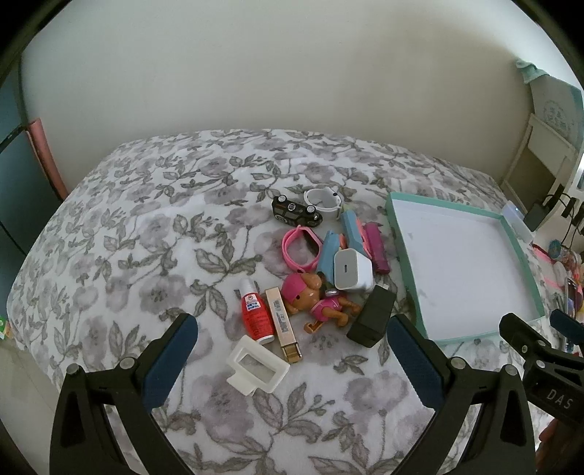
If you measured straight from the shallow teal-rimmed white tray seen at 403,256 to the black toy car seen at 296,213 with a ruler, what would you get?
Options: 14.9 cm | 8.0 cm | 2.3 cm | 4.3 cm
14.9 cm
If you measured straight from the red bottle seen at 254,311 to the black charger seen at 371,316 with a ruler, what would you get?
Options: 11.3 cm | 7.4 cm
11.3 cm
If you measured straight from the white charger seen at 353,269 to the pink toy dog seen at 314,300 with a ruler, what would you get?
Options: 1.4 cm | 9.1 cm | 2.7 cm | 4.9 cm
4.9 cm
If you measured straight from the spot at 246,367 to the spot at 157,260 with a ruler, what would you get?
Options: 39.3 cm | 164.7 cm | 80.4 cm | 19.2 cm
19.2 cm
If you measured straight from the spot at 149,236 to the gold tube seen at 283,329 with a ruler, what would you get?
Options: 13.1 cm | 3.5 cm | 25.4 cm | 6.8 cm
25.4 cm
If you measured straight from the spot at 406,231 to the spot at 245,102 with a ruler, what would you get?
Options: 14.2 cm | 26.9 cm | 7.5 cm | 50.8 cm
50.8 cm
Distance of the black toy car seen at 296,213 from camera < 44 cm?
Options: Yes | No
Yes
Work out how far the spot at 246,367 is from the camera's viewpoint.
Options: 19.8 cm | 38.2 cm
19.8 cm
